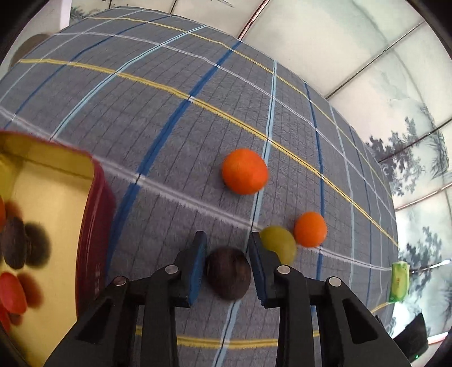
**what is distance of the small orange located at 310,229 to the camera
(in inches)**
around 5.9 inches

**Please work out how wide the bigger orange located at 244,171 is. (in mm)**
around 37 millimetres

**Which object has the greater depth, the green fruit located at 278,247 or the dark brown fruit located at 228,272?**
the green fruit

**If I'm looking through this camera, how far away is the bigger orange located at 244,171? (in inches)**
around 5.2 inches

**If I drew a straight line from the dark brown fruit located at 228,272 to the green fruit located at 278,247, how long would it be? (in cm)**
around 4.6 centimetres

